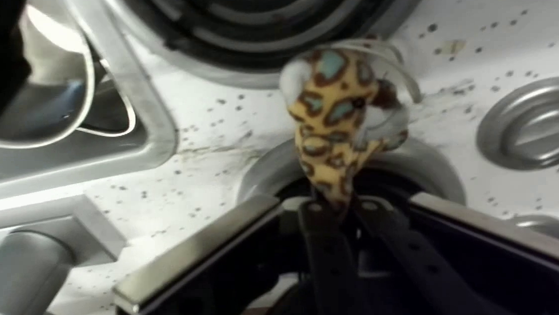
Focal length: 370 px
Given the spot at pixel (226, 160) and the spot at pixel (487, 78), the farther one from the lens is the spot at pixel (226, 160).
Comparing how far the spot at pixel (140, 92) and the spot at pixel (86, 175) are from the camera, the farther is the spot at pixel (86, 175).
The estimated depth of the spot at pixel (21, 242) from the camera is 234 mm.
The estimated depth of the spot at pixel (24, 223) from the camera is 236 mm.
Measured from the camera, the spot at pixel (101, 153) is 211 mm away.
